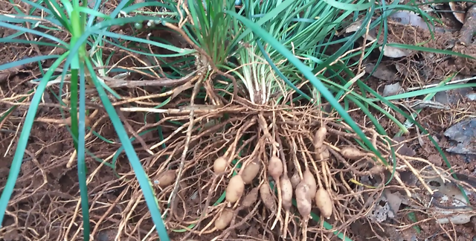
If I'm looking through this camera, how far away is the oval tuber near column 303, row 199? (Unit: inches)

10.2 in

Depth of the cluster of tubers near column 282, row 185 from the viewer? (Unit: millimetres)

265 mm

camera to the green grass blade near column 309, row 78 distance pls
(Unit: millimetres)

196 mm

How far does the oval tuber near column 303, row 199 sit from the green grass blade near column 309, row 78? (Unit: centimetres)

9.7 cm

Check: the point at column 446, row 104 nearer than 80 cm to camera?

Yes

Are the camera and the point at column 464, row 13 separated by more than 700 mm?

No

